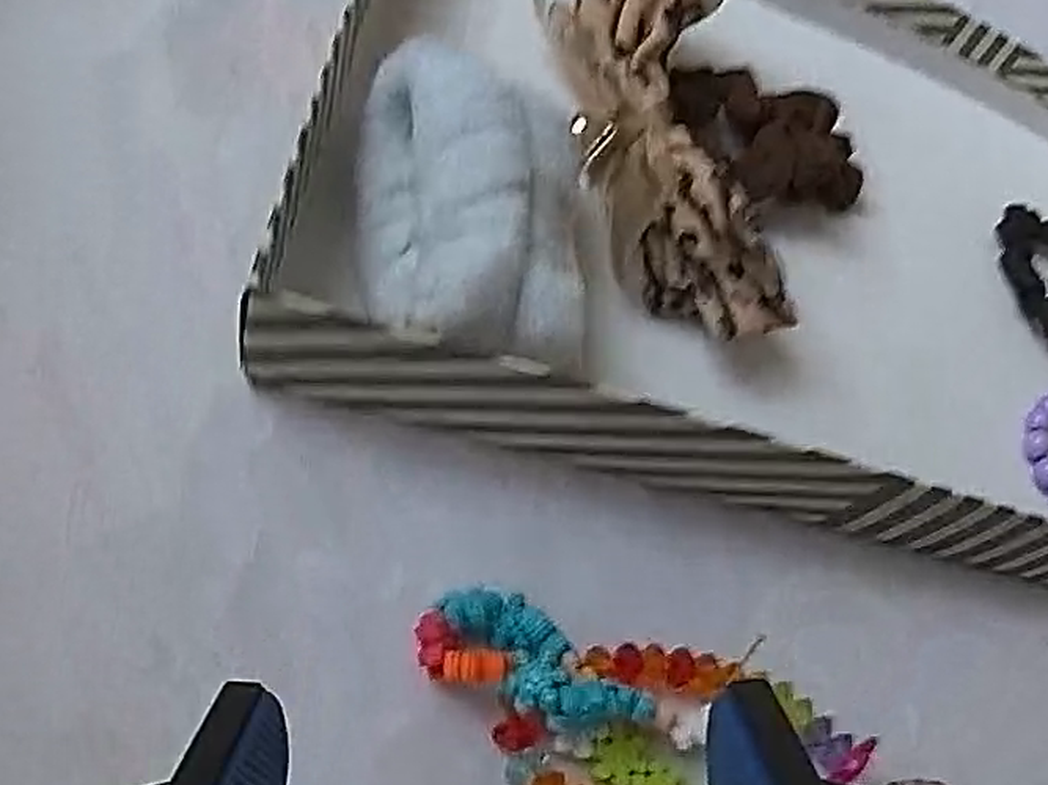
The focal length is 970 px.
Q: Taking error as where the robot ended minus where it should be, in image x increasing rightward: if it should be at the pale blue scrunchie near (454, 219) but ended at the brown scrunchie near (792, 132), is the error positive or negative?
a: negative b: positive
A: b
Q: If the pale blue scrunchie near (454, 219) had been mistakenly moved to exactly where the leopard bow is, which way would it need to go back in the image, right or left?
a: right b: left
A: b
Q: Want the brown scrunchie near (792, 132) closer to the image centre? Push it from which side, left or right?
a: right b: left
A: a
